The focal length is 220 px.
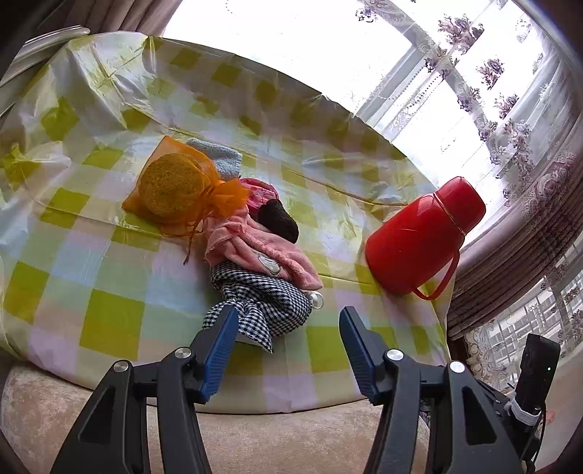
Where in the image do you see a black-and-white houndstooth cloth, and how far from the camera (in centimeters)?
[262, 303], 18.3 centimeters

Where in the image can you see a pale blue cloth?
(219,155)

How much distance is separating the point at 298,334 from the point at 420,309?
30.8cm

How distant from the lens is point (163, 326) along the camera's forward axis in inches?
6.61

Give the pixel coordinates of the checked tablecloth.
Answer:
[91,277]

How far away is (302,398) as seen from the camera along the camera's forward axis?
7.38 inches

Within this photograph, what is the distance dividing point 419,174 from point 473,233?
0.894 m

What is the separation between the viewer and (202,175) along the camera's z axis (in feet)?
0.737

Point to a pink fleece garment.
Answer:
(262, 252)

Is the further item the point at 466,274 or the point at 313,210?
the point at 466,274

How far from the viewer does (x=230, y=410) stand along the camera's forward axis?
15.1 centimetres

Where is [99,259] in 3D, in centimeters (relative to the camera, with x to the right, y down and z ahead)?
(-18.5, 0.8, 16.4)

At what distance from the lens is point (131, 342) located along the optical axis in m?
0.143

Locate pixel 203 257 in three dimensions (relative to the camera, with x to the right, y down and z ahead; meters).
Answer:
(-0.092, 0.008, 0.232)

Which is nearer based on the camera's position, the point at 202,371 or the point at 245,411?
the point at 202,371

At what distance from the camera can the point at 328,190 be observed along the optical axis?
48.7 cm

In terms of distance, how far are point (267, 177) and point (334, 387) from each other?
0.347 m

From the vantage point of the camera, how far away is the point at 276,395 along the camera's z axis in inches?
7.04

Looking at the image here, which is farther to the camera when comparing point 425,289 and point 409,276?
point 425,289

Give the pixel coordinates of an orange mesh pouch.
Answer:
(175,190)

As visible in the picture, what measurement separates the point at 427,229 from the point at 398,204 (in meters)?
0.263

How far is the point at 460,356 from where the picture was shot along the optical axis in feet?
4.822
